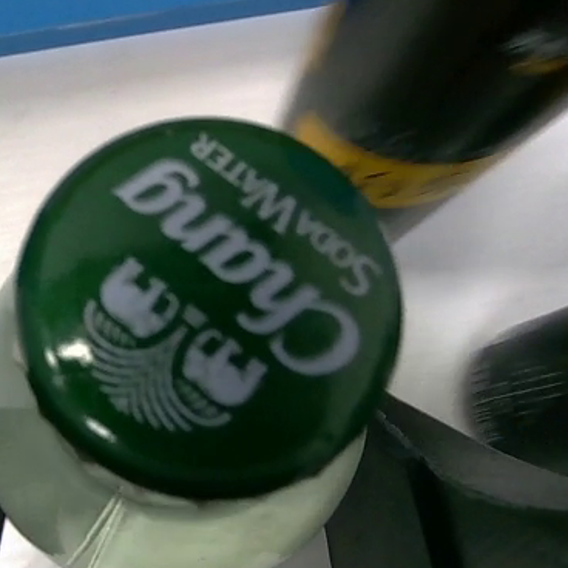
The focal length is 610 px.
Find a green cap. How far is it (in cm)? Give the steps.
Pixel: (209, 289)
Endpoints: (189, 119), (229, 498)
Span in the image = sqrt((229 - 189)**2 + (498 - 119)**2) = 381 px
Physical span ~ 5.1 cm
Depth = focal length * physical span / span in the image = 610 * 5.1 / 381 = 8.2 cm
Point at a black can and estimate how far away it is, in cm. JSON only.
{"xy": [473, 20], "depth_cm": 9.1}
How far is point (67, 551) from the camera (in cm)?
8.8
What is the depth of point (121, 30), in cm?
22.9
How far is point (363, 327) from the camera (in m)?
0.078
